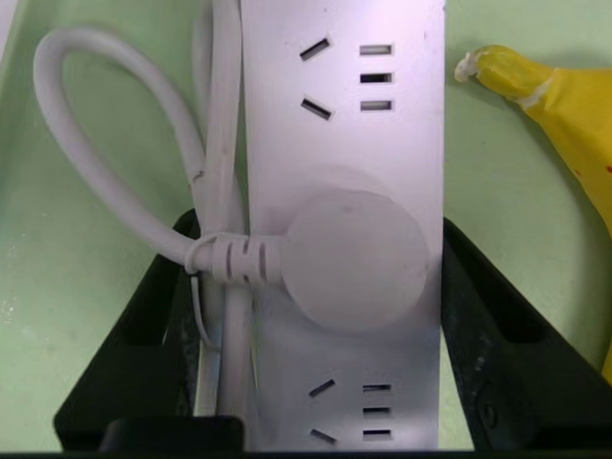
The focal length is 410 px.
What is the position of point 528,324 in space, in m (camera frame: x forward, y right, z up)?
(0.089, 0.047, -0.020)

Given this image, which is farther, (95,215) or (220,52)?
(95,215)

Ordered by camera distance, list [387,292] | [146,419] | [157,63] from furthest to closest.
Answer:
[157,63]
[387,292]
[146,419]

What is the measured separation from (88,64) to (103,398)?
10.8 cm

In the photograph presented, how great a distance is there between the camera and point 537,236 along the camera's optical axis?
13.5 cm

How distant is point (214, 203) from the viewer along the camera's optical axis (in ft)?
0.342

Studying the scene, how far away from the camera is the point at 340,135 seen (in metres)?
0.104

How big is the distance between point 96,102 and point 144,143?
2.0cm

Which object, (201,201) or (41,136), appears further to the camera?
(41,136)

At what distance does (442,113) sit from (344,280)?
0.048 meters

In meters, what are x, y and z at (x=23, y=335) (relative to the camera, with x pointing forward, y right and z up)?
(0.139, -0.101, -0.038)

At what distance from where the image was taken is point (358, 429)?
0.387 ft

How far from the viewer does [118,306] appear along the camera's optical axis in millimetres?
138

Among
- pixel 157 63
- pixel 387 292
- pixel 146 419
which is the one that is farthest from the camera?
pixel 157 63

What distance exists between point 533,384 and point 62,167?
143 mm

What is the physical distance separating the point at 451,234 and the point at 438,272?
11 mm

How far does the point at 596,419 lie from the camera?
0.225 feet

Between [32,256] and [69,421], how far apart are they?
93 millimetres

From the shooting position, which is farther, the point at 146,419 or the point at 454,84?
the point at 454,84

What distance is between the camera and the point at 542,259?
0.136 metres

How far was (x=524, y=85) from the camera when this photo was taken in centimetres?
11.6

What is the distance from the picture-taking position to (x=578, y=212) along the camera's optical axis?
0.134 meters

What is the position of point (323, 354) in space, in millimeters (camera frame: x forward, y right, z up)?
(114, 5, -35)
